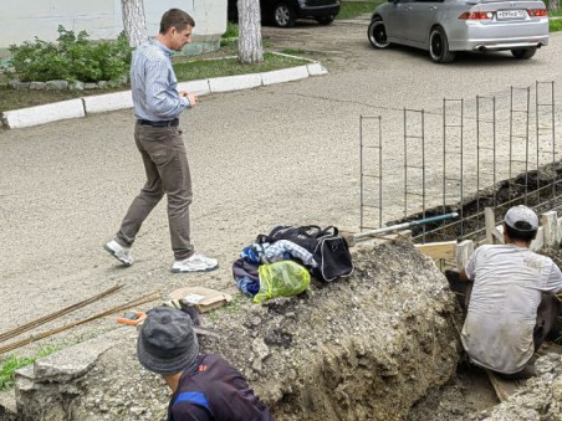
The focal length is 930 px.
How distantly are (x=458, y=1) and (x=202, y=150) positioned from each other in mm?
6859

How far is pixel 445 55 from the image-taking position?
1530 centimetres

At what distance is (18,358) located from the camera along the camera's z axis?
5.24m

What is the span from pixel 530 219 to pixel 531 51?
33.6ft

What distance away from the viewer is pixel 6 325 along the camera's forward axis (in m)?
5.80

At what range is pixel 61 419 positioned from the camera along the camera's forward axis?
467cm

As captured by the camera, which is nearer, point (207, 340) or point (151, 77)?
point (207, 340)

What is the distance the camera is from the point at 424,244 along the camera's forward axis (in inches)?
266

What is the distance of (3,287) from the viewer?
6.43m

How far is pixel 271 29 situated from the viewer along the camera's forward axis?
20927 millimetres

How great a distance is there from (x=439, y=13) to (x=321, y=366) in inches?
438

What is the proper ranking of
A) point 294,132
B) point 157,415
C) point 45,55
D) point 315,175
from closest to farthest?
point 157,415, point 315,175, point 294,132, point 45,55

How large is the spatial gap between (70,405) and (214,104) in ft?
26.5

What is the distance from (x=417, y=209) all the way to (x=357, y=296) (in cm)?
208

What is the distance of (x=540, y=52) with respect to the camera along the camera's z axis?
16.3 meters

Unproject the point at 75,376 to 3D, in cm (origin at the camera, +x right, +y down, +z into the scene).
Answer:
(-99, 80, 470)

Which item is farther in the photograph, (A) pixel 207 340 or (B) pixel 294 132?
(B) pixel 294 132

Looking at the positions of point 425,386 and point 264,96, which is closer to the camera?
point 425,386

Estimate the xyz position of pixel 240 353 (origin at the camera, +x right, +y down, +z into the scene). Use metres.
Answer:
(-0.20, 0.74, 4.99)

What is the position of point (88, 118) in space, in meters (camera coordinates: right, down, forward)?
(-2.38, -1.15, 11.75)

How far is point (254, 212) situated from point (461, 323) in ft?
6.91

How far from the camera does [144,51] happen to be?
610 centimetres

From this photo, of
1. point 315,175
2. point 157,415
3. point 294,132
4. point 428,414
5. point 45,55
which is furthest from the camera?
point 45,55
